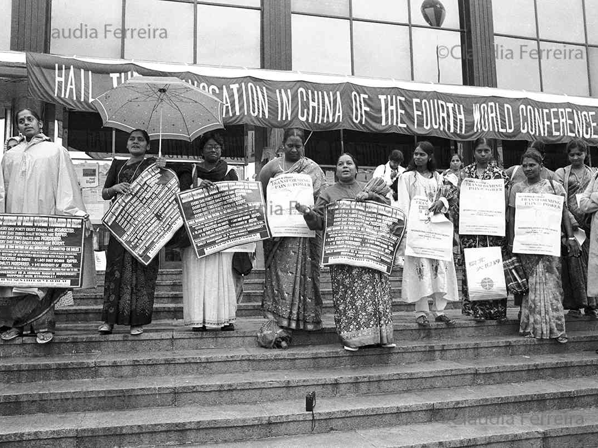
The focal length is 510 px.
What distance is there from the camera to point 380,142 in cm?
1075

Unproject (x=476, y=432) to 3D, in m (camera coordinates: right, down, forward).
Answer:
(1.24, 1.46, 3.58)

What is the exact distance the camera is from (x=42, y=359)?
3.97 m

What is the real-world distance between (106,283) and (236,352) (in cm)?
127

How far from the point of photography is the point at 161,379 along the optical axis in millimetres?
3879

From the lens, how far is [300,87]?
8305 millimetres

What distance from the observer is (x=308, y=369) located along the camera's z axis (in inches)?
167

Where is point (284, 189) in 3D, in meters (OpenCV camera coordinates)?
(-0.13, -0.31, 4.60)

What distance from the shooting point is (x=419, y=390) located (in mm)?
4153

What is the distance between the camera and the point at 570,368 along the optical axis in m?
4.63

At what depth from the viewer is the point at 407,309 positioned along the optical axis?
249 inches

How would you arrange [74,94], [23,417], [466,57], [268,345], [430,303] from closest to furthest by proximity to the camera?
[23,417] < [268,345] < [430,303] < [74,94] < [466,57]

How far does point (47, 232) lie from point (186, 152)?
5.33 metres

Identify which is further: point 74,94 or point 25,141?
point 74,94

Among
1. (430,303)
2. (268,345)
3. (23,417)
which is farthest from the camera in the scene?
(430,303)

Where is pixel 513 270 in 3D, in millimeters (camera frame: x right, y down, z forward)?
(2192, 480, 5211)

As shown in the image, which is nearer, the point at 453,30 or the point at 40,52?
the point at 40,52

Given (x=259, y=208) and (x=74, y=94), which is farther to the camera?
(x=74, y=94)

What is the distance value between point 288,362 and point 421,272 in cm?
171

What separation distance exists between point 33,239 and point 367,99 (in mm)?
5928

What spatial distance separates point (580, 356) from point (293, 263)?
2.90 m

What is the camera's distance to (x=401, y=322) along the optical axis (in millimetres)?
5301

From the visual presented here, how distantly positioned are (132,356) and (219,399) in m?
0.87
